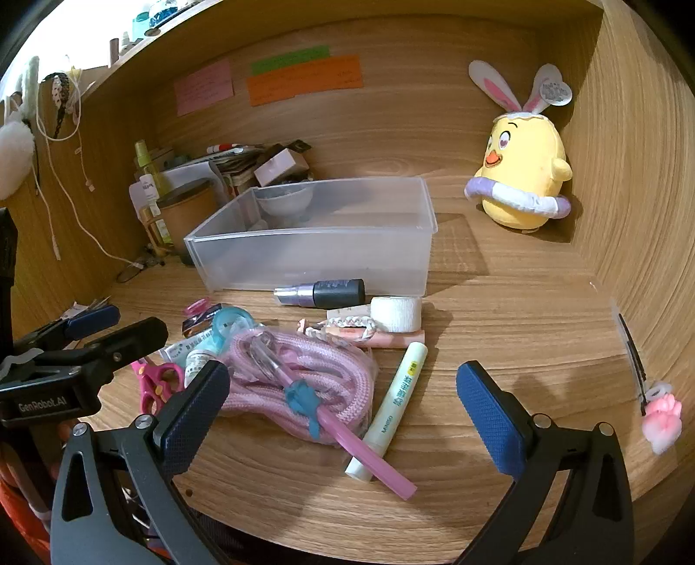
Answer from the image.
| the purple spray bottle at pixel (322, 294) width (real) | 25 mm. |
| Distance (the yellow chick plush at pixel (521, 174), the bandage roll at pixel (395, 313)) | 253 mm. |
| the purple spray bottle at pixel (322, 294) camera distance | 241 mm. |
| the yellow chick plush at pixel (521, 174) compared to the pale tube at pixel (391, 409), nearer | The pale tube. |
